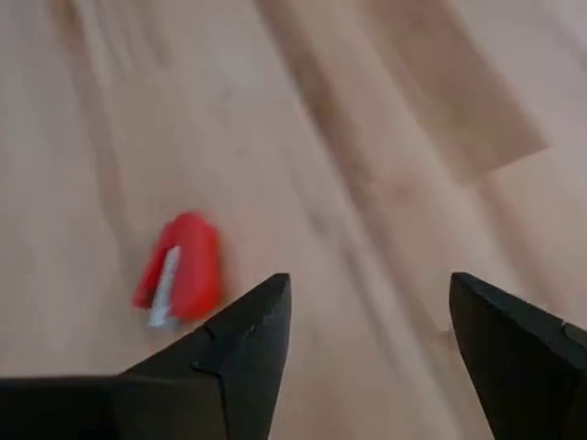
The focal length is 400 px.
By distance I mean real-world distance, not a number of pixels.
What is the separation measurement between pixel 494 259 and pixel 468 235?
14 mm

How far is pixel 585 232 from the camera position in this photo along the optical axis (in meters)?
0.147

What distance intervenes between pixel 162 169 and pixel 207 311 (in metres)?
0.071

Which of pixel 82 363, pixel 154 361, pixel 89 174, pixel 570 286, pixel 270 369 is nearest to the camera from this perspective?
pixel 154 361

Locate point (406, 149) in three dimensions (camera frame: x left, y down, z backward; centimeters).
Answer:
(-5.1, -3.1, -17.2)

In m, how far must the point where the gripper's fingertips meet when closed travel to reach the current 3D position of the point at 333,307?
0.051

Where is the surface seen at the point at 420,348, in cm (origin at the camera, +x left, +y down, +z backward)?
(-4.8, 4.9, -14.4)

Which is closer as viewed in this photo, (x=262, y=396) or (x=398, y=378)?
(x=262, y=396)

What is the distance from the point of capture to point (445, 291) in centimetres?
14.9

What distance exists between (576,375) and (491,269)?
101 mm

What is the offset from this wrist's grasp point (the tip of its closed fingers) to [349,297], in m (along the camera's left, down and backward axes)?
(0.001, 0.012, -0.048)

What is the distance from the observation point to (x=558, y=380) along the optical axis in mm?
58

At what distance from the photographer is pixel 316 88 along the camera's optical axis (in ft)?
0.624

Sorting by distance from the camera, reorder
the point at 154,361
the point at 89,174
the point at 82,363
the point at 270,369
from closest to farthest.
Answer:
the point at 154,361 → the point at 270,369 → the point at 82,363 → the point at 89,174

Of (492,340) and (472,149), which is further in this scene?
(472,149)

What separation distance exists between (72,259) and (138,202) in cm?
3.6

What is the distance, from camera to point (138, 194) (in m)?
0.186

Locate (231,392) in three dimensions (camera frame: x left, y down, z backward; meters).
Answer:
(0.010, 0.027, -0.063)

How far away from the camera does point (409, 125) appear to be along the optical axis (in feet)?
0.576

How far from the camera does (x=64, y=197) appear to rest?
0.629ft

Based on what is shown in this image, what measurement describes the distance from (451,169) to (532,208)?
1.45 inches

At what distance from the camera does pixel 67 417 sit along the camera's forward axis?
0.038 metres

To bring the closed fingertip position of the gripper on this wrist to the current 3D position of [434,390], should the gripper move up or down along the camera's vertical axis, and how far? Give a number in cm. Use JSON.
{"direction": "down", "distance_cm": 4.4}

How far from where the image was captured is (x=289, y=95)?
191mm

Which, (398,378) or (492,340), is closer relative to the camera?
(492,340)

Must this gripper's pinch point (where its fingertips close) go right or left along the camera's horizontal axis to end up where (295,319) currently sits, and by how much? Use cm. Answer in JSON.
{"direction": "left", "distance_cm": 2.2}

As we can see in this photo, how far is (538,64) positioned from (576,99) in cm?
2.5
